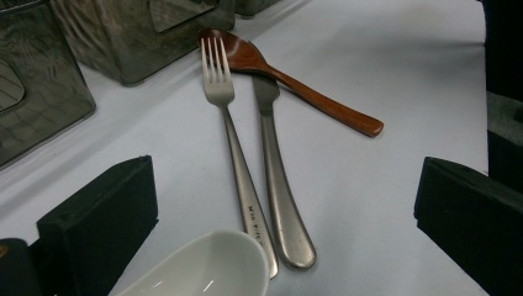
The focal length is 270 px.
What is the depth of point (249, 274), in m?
0.11
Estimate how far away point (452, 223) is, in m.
0.07
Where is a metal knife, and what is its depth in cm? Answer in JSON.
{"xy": [295, 246], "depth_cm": 13.7}
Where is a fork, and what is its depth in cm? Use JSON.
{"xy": [218, 88], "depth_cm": 22.0}
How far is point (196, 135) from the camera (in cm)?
18.9
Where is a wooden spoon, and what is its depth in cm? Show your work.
Location: (246, 58)
Endpoints: (199, 35), (383, 125)
Apparent size = sqrt((383 - 199)^2 + (125 - 35)^2) = 205 px
True size ≈ 17.9 cm
Distance from the camera = focal length * true size / apparent size = 270 * 17.9 / 205 = 23.6 cm
